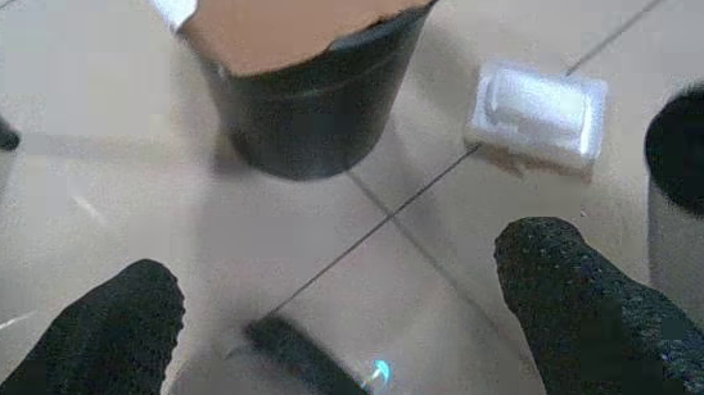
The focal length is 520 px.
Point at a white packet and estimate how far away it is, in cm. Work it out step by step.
Position in the image: (535, 117)
Edges: (475, 98), (602, 130)
Size in the image = sqrt((602 - 475)^2 + (130 - 98)^2) = 131 px
Actual size ≈ 14.7 cm
Depth = focal length * actual size / size in the image = 520 * 14.7 / 131 = 58.4 cm
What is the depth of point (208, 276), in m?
0.578
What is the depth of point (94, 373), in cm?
6.6
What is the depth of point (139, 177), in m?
0.618
